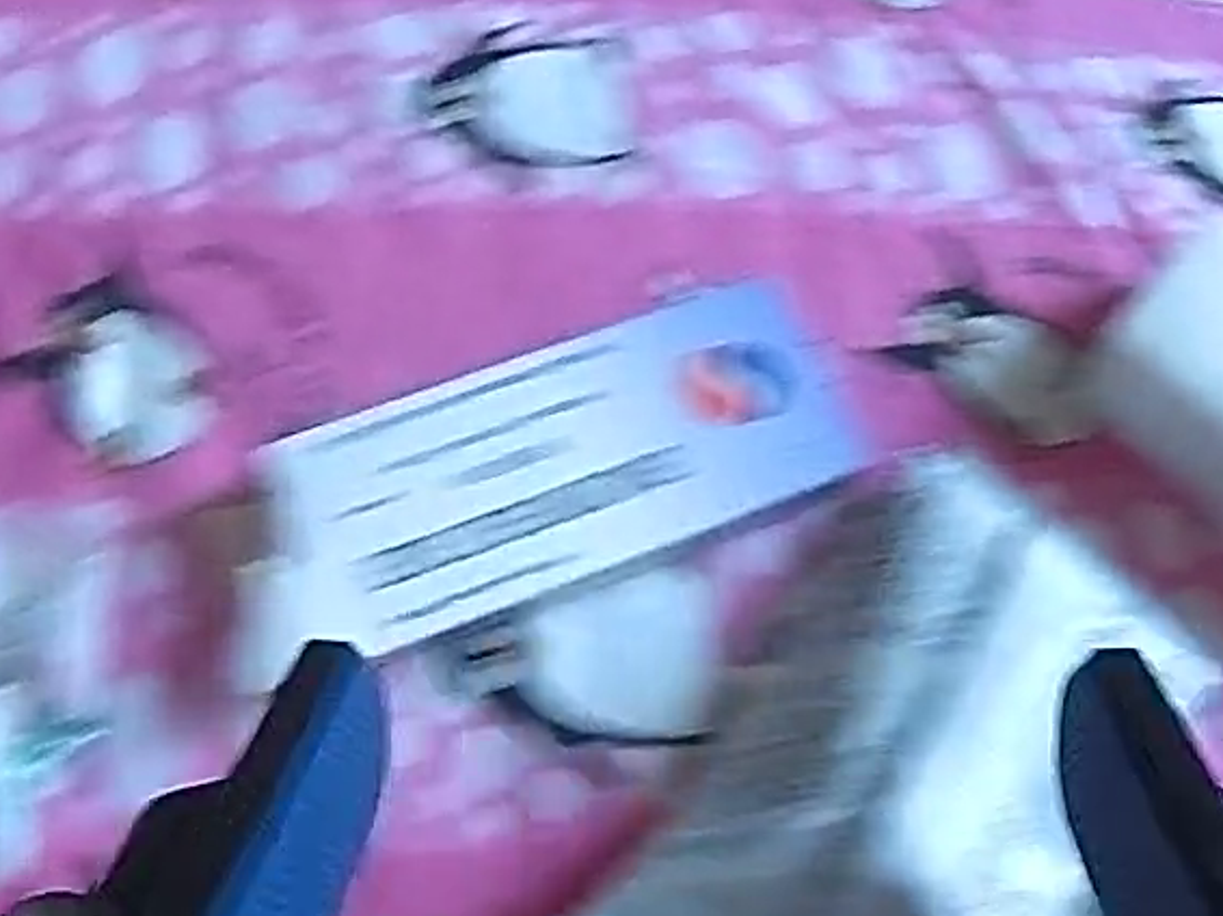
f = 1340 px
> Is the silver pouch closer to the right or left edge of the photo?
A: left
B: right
B
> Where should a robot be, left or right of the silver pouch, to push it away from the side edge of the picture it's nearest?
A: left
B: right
B
